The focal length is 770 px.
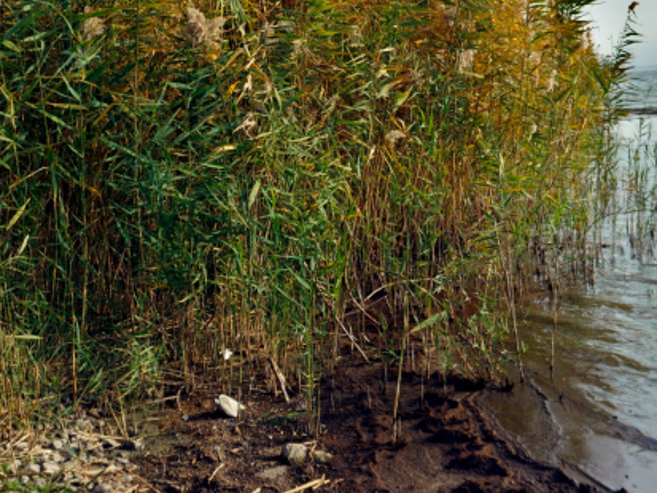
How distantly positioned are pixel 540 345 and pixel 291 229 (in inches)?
115

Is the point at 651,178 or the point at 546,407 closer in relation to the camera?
the point at 546,407

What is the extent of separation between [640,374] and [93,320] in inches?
162

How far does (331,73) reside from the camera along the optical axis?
16.1ft

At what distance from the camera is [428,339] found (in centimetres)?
560

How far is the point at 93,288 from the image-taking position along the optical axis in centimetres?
476

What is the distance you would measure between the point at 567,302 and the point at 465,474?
380 cm

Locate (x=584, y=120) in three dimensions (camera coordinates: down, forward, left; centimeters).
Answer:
(-127, 755, -257)

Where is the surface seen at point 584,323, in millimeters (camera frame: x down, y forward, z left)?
(709, 7177, -2395)

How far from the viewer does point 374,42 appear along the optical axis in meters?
5.05

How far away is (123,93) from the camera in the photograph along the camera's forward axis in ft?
14.3

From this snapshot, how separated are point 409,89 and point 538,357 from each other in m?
2.54

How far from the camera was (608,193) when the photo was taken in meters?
9.55

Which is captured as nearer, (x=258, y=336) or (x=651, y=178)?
(x=258, y=336)

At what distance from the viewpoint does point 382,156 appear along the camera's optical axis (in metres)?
5.19

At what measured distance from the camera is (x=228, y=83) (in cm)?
437

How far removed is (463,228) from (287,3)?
1.97m

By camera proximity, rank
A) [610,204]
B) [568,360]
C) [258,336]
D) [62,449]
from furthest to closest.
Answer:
[610,204]
[568,360]
[258,336]
[62,449]

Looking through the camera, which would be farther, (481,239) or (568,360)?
(568,360)

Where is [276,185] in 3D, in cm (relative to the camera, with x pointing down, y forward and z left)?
(-36, 453, 30)

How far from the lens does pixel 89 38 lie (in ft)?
13.6

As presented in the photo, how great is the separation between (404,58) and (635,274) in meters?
5.18

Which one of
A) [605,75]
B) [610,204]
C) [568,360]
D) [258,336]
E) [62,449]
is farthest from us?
[610,204]
